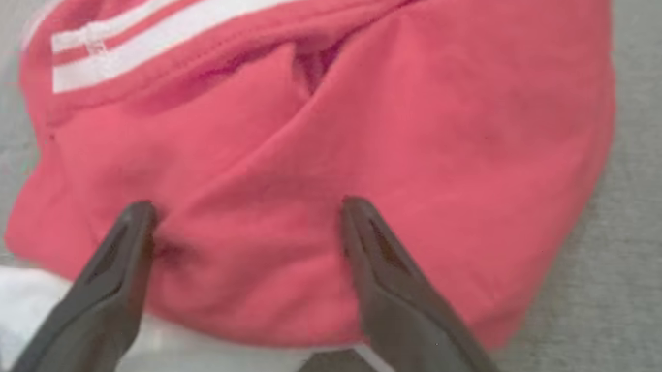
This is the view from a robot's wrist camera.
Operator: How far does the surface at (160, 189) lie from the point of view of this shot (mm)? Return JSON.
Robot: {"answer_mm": 108}
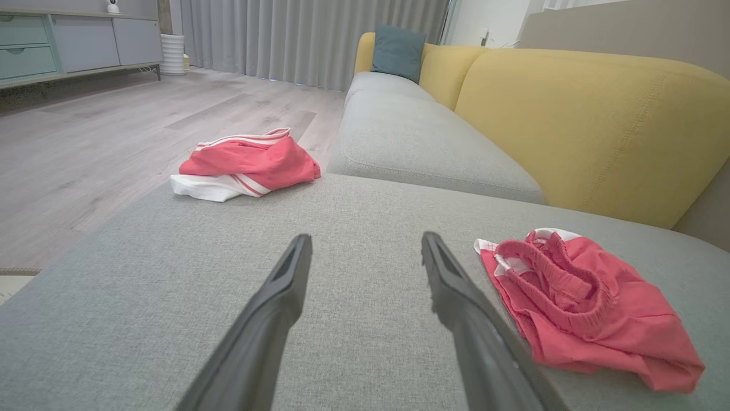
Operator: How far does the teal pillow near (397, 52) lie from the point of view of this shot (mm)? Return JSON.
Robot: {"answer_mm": 2478}
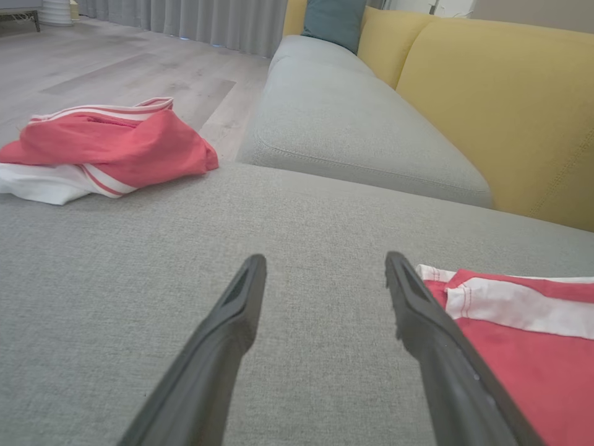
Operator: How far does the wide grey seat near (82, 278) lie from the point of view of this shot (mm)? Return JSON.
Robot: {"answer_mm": 213}
